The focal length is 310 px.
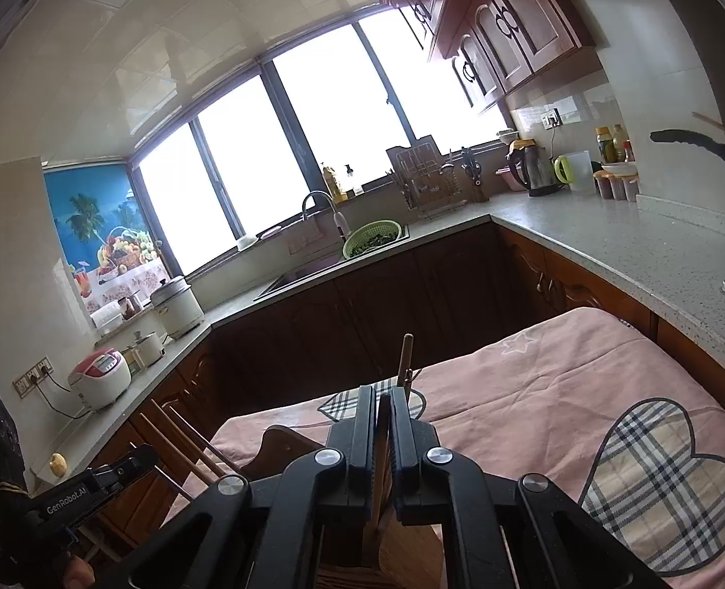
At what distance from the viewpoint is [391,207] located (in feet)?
5.389

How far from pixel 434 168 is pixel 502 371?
1.265 meters

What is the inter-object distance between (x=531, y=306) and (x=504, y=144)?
3.454ft

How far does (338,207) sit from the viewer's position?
1672mm

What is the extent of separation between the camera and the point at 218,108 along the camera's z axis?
1695mm

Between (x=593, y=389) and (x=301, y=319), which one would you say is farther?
(x=301, y=319)

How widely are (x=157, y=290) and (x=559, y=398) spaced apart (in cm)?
172.1

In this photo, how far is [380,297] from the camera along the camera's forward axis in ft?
4.106

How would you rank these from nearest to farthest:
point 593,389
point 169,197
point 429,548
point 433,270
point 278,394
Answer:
point 429,548 → point 593,389 → point 433,270 → point 278,394 → point 169,197

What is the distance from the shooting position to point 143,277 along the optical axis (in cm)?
173.7

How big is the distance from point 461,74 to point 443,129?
0.396 meters

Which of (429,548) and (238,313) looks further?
(238,313)

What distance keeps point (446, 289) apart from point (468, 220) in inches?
11.31

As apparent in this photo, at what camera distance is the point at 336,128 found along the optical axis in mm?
1701

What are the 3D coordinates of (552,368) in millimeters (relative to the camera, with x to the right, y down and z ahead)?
(239, 91, 336)

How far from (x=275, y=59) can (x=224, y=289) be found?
158.0 cm

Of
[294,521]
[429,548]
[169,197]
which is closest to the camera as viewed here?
[294,521]

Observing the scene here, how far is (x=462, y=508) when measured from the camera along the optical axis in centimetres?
5.2

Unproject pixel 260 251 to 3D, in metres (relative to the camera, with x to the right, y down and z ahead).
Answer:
(-0.628, -0.270, 1.846)

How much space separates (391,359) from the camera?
133.9 centimetres

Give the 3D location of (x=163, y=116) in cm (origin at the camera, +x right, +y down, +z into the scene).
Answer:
(-140.4, -127.0, 161.5)

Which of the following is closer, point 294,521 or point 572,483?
point 294,521

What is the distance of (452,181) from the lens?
4.639 feet
